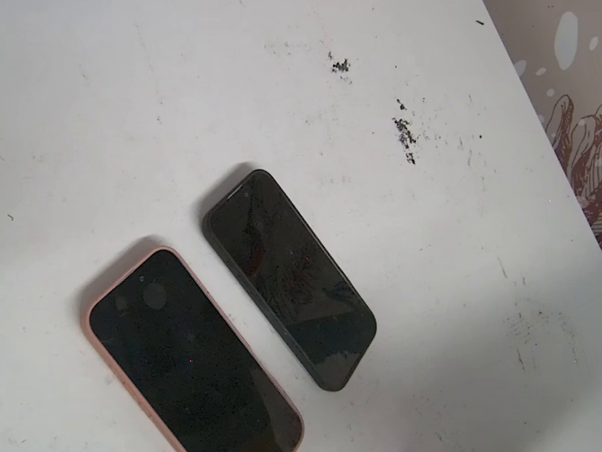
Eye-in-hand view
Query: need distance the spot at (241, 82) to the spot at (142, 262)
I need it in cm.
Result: roughly 18.0 centimetres
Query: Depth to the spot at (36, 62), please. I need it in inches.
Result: About 10.4 inches from the camera.
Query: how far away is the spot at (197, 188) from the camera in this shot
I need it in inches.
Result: Roughly 12.3 inches from the viewpoint.
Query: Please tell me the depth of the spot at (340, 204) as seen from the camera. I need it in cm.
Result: I'd say 39.8 centimetres.
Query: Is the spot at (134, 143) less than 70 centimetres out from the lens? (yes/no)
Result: yes
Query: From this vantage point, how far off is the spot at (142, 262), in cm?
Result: Roughly 25.6 centimetres.
